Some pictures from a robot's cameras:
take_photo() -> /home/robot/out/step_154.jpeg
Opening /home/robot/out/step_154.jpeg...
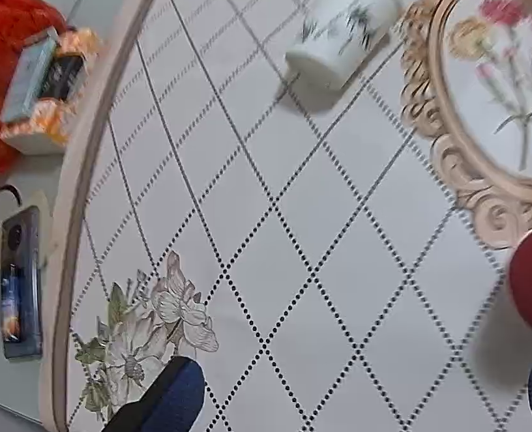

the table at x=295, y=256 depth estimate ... 29.7 cm.
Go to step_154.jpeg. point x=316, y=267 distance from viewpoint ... 28.9 cm.
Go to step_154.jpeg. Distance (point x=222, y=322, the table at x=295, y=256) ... 7.6 cm.
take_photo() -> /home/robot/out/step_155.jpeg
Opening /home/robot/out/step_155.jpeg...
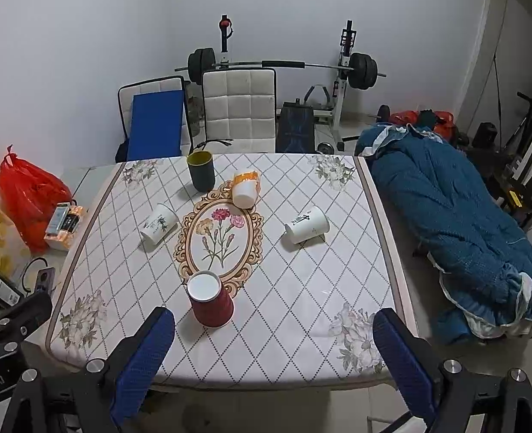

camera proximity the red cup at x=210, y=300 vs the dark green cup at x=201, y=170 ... The red cup.
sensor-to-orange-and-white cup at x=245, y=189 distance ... 68.3 cm.
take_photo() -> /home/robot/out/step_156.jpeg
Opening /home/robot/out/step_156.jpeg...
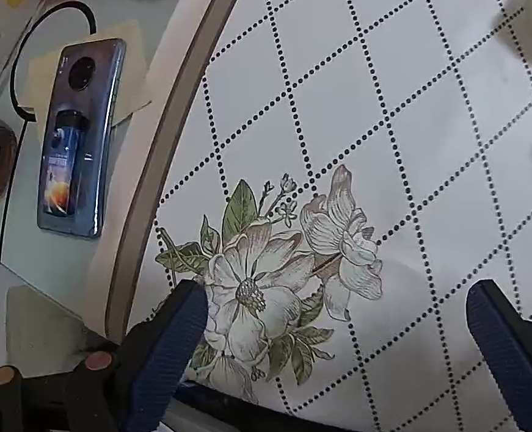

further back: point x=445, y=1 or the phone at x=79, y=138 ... The phone at x=79, y=138.
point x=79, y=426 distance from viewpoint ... 5.8 cm.
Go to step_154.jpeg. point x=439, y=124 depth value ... 29.2 cm.
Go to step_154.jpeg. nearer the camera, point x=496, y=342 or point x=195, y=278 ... Point x=496, y=342.
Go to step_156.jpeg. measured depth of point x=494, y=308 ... 8.6 cm.
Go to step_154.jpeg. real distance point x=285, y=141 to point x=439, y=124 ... 12.6 cm.
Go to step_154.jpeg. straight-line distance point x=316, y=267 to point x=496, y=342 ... 14.1 cm.
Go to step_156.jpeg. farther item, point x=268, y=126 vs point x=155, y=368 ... Point x=268, y=126.
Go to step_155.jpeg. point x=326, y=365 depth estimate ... 44.5 cm.
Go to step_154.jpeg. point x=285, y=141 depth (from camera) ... 32.9 cm.
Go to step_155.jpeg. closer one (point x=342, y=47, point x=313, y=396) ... Point x=313, y=396.
